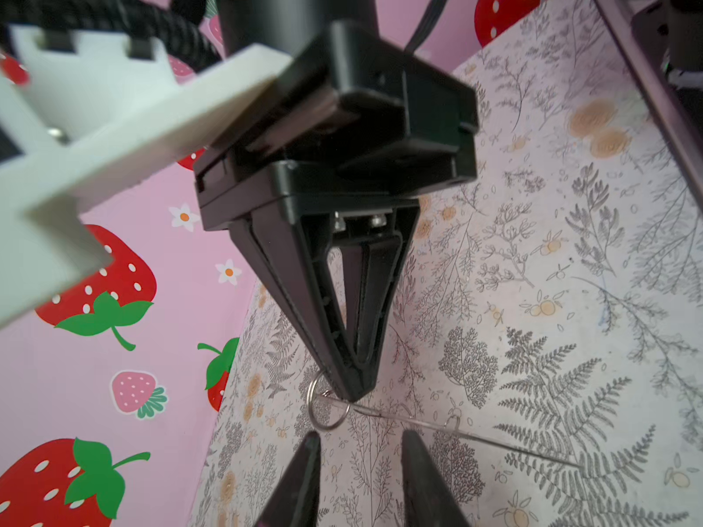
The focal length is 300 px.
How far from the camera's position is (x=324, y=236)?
0.093 meters

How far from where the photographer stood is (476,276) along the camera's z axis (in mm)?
313

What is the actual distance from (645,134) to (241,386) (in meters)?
0.651

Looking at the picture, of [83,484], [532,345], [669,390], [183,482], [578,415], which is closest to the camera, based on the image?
[669,390]

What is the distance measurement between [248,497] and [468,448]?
347 mm

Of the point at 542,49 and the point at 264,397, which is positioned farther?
the point at 264,397

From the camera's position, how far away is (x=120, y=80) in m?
0.076

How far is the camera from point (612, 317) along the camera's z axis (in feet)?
0.713

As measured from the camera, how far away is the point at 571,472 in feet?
0.644

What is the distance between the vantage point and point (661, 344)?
7.58 inches

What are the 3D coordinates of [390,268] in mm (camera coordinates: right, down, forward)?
(16, 2, 121)

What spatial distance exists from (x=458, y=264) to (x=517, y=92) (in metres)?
0.231

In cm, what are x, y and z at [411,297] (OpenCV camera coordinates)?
(7.5, 4.2, 36.3)

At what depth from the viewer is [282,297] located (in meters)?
0.108

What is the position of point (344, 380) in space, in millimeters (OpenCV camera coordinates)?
(-2, 43, 113)

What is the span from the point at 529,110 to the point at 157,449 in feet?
2.531

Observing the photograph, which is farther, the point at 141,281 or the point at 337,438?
the point at 141,281

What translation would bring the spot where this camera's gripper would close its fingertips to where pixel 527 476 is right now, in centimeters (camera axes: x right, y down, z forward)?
(13.2, 9.7, 12.0)

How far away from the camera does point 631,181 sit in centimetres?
24.7

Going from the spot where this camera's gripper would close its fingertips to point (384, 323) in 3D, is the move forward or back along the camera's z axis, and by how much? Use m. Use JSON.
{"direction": "forward", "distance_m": 0.033}

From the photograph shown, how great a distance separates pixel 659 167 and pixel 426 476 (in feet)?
1.032

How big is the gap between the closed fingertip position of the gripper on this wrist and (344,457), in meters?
0.289

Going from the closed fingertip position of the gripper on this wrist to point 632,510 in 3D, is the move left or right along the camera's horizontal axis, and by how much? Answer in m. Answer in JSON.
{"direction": "right", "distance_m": 0.173}

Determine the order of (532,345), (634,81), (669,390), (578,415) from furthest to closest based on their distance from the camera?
(634,81)
(532,345)
(578,415)
(669,390)

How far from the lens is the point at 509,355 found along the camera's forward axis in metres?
0.257

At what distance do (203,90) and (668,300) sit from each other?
0.970ft

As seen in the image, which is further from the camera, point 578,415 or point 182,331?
point 182,331
